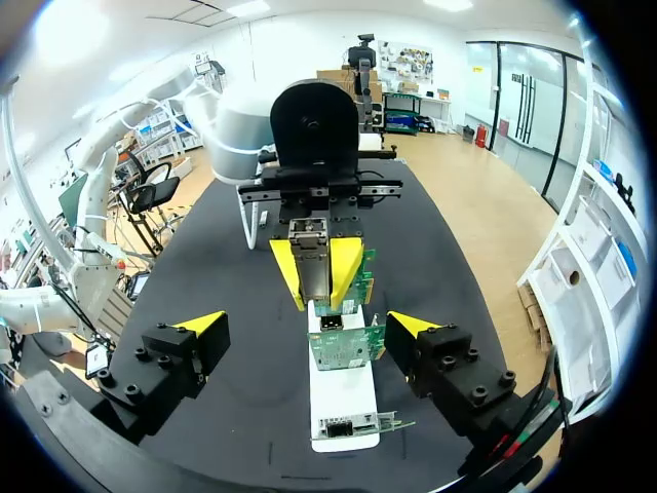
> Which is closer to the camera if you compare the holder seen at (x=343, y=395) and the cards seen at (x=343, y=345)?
the cards
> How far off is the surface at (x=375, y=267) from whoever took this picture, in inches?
14 inches
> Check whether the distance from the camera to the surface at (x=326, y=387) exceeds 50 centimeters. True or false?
false
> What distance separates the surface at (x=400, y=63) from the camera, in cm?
273 centimeters
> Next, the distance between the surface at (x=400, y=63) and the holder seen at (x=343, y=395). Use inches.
178 inches
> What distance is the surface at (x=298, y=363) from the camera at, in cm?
26 centimeters
